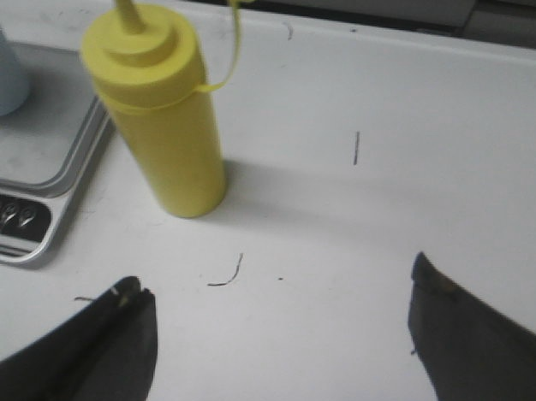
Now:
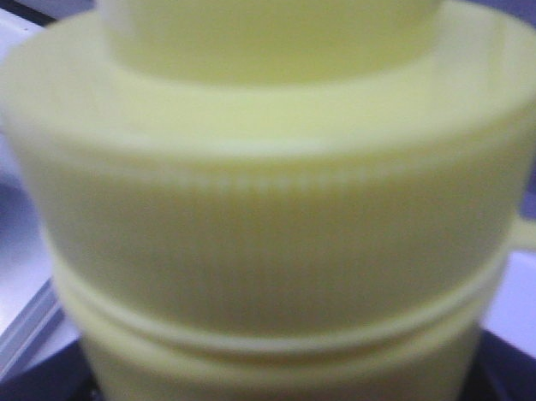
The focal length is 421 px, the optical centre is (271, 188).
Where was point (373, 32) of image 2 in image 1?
out of view
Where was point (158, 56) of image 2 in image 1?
out of view
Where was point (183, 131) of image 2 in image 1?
out of view
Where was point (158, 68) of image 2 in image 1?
out of view
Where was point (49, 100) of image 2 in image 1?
out of view
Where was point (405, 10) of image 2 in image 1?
out of view
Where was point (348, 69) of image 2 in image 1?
out of view
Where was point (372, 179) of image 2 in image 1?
out of view
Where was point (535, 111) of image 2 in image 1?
out of view
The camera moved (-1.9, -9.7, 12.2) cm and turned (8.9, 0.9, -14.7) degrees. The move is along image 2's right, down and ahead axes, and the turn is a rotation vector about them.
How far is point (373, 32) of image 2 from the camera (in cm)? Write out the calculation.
Match in image 1: out of view, so can't triangulate
Depth by eye ≈ 23.9 cm
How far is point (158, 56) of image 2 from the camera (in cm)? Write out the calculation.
Match in image 1: out of view, so can't triangulate
Depth by eye ≈ 22.1 cm
